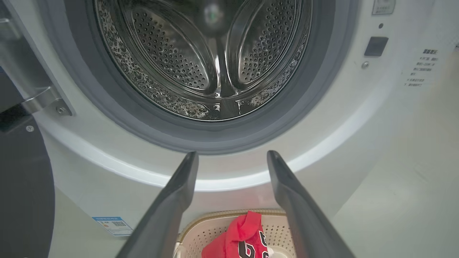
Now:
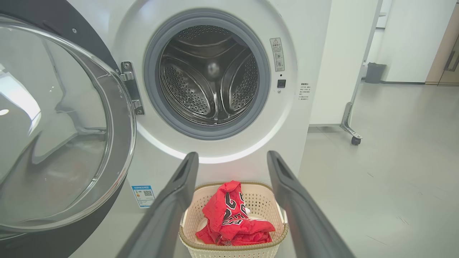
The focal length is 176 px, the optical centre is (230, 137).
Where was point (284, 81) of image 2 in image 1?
[383, 41]
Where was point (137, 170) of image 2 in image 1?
[92, 199]
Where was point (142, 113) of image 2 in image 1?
[67, 113]
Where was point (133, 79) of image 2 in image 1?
[20, 38]
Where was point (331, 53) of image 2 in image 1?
out of view
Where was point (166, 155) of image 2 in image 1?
[133, 180]
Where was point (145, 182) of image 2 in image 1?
[111, 214]
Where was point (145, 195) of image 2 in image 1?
[115, 225]
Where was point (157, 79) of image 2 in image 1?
[82, 34]
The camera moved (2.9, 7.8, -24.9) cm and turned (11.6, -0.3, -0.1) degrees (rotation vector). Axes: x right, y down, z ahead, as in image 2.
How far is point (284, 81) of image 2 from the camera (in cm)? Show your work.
Match in image 1: (383, 41)
Lens distortion: too large to triangulate
Estimated depth: about 44.4 cm
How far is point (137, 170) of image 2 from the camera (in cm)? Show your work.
Match in image 1: (92, 199)
Lens distortion: small
Without the rotation = (92, 199) rotated by (-11.6, 0.3, 0.1) degrees = (80, 242)
Parallax in y = 242 - 170 = 72 px
Pixels from centre = 242 - 137 = 105 px
Depth = (focal length * move down - pixels from centre * move ahead) / parallax = (176 * 7.8 - 105 * (-24.9)) / 72 = (1372.8 - (-2614.5)) / 72 = 3987.3 / 72 = 55.4 cm
